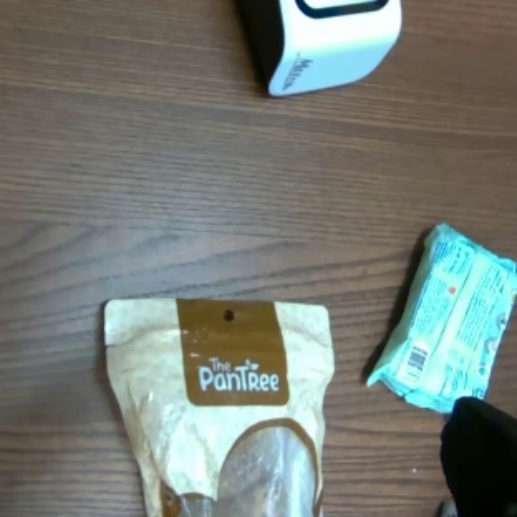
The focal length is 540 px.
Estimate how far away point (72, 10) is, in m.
0.37
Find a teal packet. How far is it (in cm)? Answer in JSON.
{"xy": [438, 358], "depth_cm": 35.9}
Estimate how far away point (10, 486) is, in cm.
30.6
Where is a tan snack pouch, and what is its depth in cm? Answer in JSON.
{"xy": [221, 363], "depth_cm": 31.5}
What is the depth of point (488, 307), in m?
0.37
